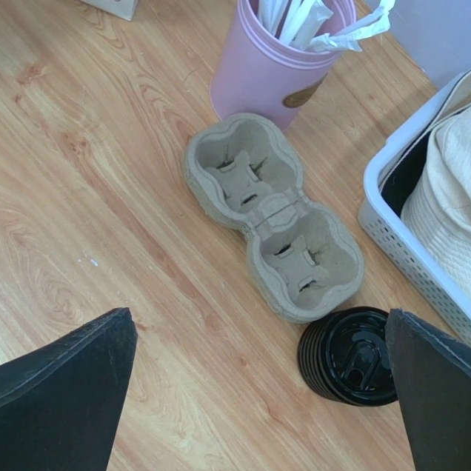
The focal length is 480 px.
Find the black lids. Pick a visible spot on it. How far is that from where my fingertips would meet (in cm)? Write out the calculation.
Where the fingertips would meet: pixel (261, 320), depth ≈ 14.9 cm
Black lids: pixel (349, 356), depth ≈ 43.8 cm
Forward = object depth - fingertip depth = 43.8 - 14.9 = 28.9 cm
Right of the fingertips ≈ 7.9 cm
Down from the fingertips ≈ 6.7 cm
Distance = √(forward² + right² + down²) = √(28.9² + 7.9² + 6.7²) = 30.7 cm
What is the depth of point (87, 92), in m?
0.50
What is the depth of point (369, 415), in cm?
51.2
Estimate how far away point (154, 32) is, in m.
0.54
